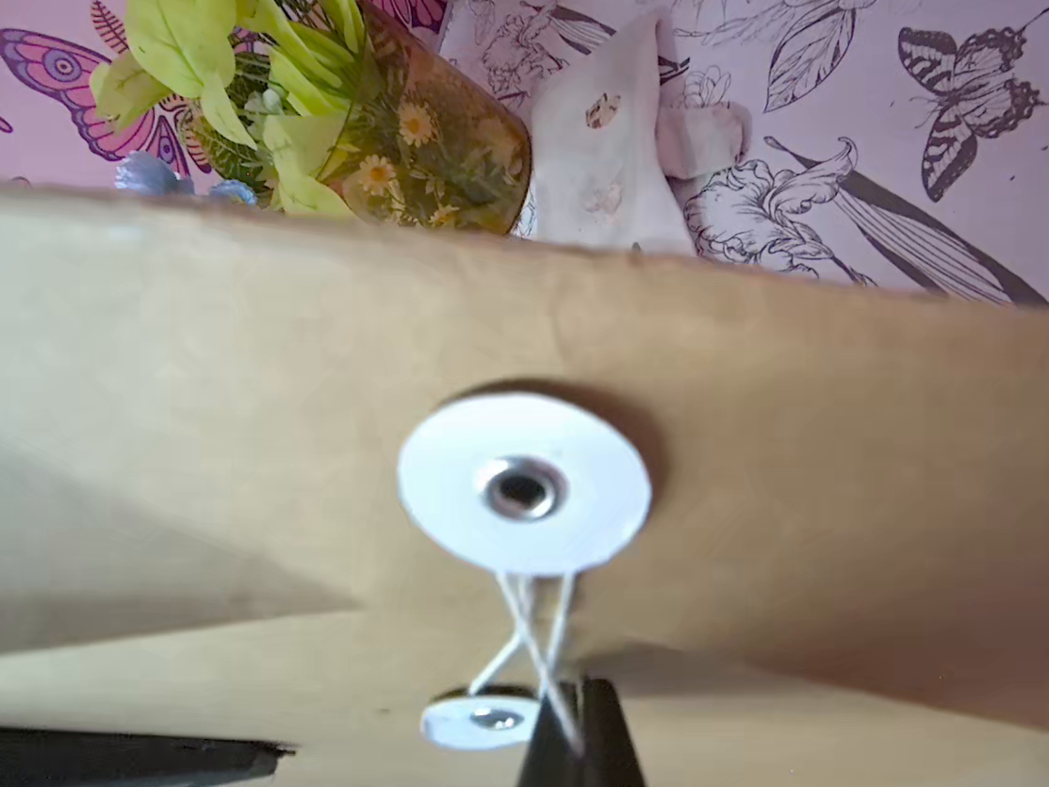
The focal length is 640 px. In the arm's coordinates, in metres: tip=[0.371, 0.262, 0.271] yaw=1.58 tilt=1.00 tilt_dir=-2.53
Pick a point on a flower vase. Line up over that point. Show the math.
Flower vase: pixel (426, 163)
Going straight down, the gripper lands at: (654, 703)
Gap right in the image ≈ -0.289 m
Gap up in the image ≈ 0.290 m
Image right, in the arm's axes = (cos(yaw), sin(yaw)) = (cos(1.58), sin(1.58)) = (-0.009, 1.000)
Image up, in the arm's axes = (-sin(yaw), cos(yaw)) = (-1.000, -0.009)
Move = gap right × image right + gap up × image up = -0.289 × (-0.009, 1.000) + 0.290 × (-1.000, -0.009) = (-0.287, -0.292) m
Target = tip + move = (0.371, 0.262) + (-0.287, -0.292) = (0.084, -0.030) m
Distance to move = √((-0.287)² + (-0.292)²) = 0.409 m
Lined up before the move (within 0.02 m)? 0.409 ≥ 0.02, so no
